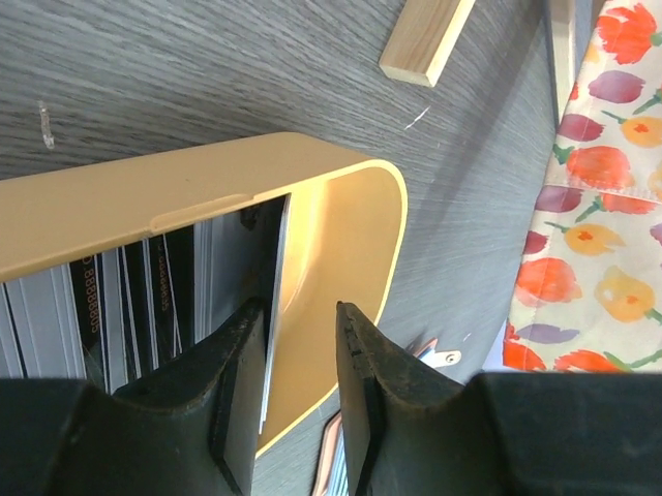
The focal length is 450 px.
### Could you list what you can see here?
A yellow holder with thin grey and black items in it, a wooden block, floral fabric, a partly hidden tool-like item and black gripper fingers on a grey wood-grain surface.

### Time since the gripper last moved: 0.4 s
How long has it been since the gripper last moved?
It has been 0.4 s since the gripper last moved.

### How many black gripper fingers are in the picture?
Two fingers

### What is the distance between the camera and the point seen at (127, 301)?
Somewhere near 10.7 cm.

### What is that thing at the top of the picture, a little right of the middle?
A light wooden block

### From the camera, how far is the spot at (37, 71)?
Depth: 9.2 cm.

